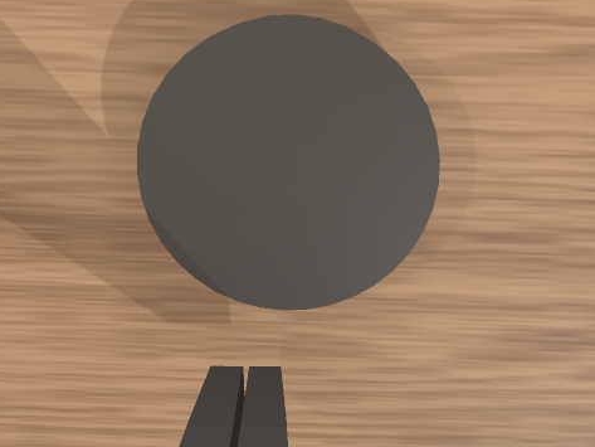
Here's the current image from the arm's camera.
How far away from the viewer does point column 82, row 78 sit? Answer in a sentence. The depth is 0.112 metres.
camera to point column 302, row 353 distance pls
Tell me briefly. 0.134 metres, roughly.
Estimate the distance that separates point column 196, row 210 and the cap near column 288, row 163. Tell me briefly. Straight line: 0.020 metres.
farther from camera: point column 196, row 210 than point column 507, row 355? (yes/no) No.
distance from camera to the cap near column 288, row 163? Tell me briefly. About 0.104 metres.
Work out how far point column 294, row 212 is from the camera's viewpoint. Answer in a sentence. Point column 294, row 212 sits about 0.108 metres away.
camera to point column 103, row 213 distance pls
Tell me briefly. Close to 0.122 metres.
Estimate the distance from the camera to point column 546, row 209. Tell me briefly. Close to 0.120 metres.
